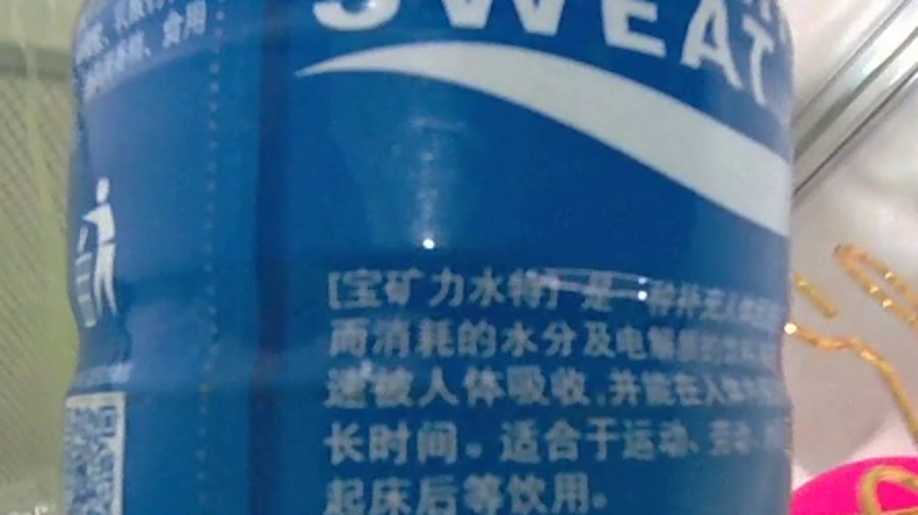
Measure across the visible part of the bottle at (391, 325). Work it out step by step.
Physical size ≈ 6.3 cm
Endpoints: (79, 324), (781, 328)
Size in pixels = √((781 - 79)² + (328 - 324)²) = 702 px
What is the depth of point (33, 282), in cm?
23.9
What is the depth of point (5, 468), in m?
0.294
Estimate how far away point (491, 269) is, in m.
0.058
